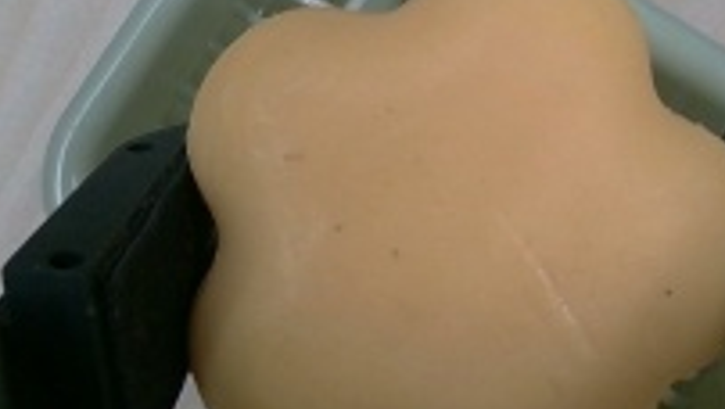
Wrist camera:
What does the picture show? A black gripper finger is beside a smooth, tan-orange object with a lobed outline, which sits over a pale grey-green tray.
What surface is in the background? It is a pale, pinkish-white surface.
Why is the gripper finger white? It isn't white; it's black.
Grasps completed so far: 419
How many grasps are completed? 419 grasps
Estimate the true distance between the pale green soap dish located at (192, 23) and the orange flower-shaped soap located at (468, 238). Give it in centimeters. 7.9
